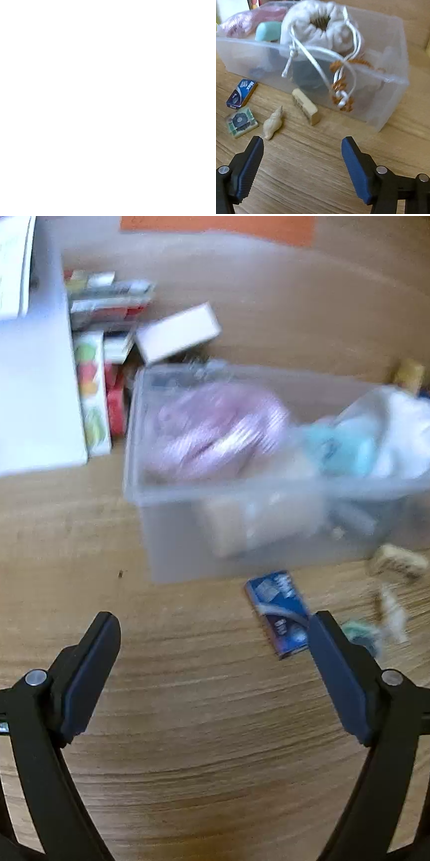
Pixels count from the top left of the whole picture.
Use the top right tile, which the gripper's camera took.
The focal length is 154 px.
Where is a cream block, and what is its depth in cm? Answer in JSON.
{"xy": [305, 105], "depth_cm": 15.8}
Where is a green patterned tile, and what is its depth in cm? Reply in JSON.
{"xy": [241, 121], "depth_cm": 16.4}
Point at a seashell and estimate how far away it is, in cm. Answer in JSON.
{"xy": [274, 123], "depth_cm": 16.1}
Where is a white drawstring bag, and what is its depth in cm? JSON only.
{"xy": [321, 28], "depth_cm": 13.0}
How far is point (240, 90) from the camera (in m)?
0.204
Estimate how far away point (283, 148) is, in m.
0.155
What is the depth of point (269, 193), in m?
0.126
